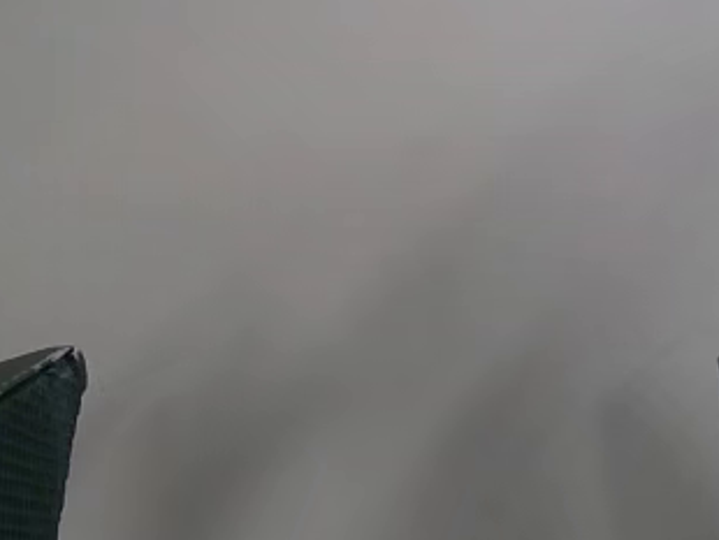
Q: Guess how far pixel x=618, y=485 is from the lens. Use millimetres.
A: Roughly 119 millimetres from the viewpoint.
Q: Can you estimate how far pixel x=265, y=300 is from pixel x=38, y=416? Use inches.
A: About 2.3 inches, straight-line.
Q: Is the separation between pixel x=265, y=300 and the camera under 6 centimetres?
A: nope
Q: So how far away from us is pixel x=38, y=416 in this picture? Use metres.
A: 0.087 metres.
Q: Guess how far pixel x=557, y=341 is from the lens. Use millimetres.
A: Looks like 132 millimetres.
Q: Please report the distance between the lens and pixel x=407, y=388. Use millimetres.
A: Its depth is about 132 millimetres.
